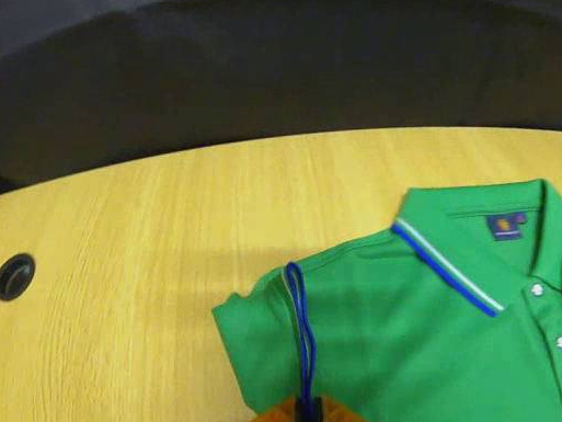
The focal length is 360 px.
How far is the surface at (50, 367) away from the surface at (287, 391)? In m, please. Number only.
0.165
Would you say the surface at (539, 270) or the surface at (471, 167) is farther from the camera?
surface at (471, 167)
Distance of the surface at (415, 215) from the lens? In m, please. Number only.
0.232
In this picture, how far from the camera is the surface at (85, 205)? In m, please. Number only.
0.286
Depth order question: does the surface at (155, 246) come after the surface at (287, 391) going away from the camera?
yep
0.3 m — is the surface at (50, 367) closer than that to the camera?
yep
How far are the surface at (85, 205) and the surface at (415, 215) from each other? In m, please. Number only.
0.280
